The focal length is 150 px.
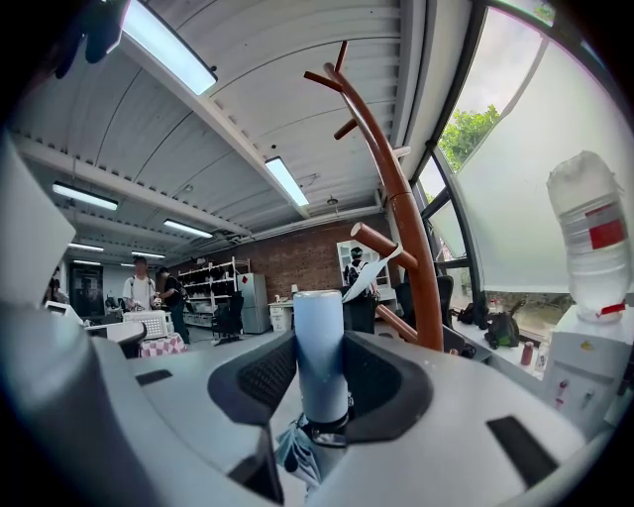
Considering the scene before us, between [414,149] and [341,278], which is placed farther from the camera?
[341,278]

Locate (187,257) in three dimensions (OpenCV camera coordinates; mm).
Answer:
(-4916, 21, 4517)

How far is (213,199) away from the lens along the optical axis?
8.288 feet

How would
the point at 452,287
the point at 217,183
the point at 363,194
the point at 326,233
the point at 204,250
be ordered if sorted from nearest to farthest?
the point at 452,287 < the point at 217,183 < the point at 363,194 < the point at 326,233 < the point at 204,250

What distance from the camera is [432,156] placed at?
1.415 m

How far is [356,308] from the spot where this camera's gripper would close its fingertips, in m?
1.327

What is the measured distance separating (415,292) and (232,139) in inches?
79.59

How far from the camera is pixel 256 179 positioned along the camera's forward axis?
229.9 cm

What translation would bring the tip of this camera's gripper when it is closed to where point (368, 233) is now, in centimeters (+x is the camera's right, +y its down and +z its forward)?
(5.2, -7.5, 2.8)

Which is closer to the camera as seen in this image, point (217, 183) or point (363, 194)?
point (217, 183)

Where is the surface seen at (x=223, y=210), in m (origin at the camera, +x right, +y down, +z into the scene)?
(-2.199, -1.071, 2.991)

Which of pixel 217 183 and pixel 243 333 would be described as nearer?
pixel 217 183

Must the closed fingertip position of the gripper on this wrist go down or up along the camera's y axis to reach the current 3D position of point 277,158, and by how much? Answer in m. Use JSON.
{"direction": "up", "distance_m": 1.211}

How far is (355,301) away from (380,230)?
8.573 feet

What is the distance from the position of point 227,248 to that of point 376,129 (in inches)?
214.61

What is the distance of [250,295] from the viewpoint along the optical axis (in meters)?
3.509

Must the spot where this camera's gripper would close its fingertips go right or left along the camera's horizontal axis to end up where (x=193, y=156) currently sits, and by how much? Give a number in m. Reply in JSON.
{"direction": "left", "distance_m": 1.722}

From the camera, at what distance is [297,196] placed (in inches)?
93.96

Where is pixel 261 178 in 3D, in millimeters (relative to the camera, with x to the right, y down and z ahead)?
(-1010, -1350, 2302)

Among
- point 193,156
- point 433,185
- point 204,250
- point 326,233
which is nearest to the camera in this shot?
point 193,156

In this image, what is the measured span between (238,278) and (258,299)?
30.27 inches

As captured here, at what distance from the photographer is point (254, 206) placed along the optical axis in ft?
10.271

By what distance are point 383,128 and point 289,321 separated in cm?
412.1

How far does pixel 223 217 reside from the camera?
10.785 feet

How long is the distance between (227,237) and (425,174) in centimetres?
497.3

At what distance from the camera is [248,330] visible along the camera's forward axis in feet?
11.239

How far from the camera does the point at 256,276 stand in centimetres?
367.3
